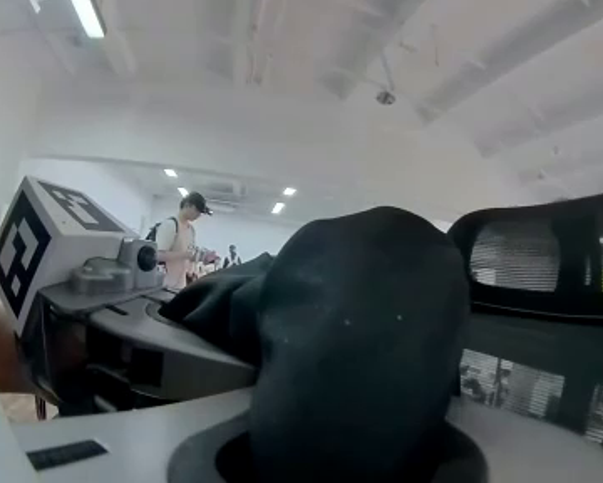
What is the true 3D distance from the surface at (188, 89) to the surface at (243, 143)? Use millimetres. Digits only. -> 1023
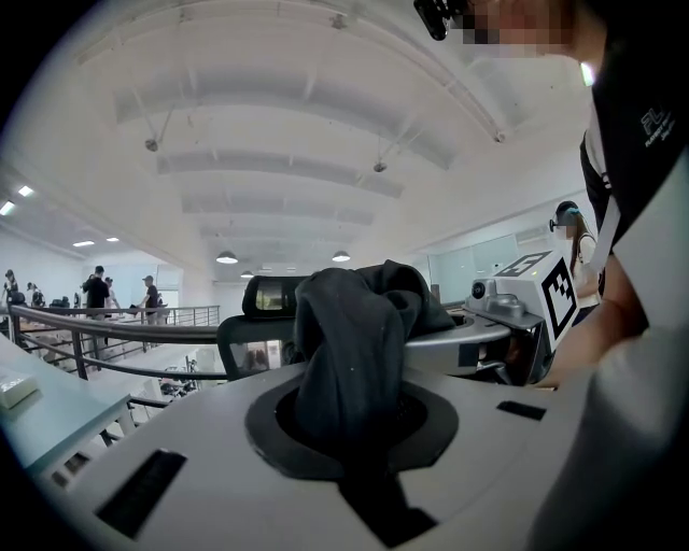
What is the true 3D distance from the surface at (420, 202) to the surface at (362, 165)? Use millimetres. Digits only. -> 1603
